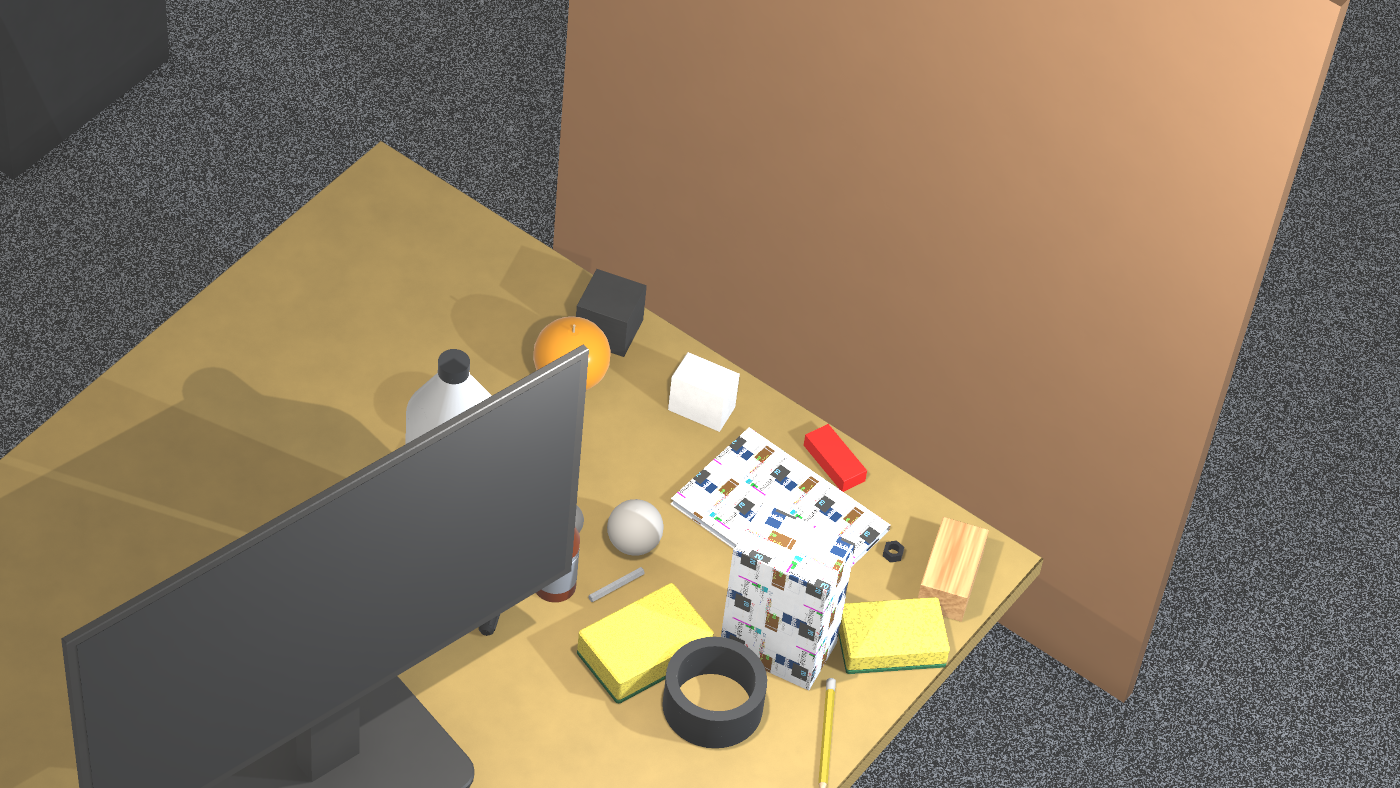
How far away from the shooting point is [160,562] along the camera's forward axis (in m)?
3.35

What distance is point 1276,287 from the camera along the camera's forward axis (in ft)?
15.05

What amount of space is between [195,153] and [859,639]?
1633 mm

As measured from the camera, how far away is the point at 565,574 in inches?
126.97

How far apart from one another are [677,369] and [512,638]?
35.1 centimetres

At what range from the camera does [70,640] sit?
2733mm

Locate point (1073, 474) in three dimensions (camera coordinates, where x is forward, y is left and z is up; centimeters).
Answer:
(391.4, -43.6, -9.4)

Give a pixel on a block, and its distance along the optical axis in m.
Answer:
[835, 458], 3.471 m

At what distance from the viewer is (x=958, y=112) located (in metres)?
3.65

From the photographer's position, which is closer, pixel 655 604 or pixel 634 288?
pixel 655 604

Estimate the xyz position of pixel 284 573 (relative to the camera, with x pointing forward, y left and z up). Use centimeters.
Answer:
(288.1, 35.7, -15.4)

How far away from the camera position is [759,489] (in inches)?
135.79

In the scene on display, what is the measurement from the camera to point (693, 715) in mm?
3222

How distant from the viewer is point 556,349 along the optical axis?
3.47 meters

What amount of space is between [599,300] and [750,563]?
1.465ft

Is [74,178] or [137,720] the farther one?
[74,178]

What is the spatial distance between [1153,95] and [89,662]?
129.4 centimetres

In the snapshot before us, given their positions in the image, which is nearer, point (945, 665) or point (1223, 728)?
point (945, 665)
